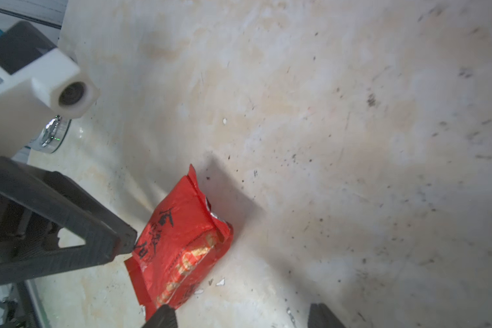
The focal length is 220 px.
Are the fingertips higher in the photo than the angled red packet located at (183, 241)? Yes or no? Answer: No
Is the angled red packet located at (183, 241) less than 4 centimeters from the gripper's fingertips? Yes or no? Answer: No
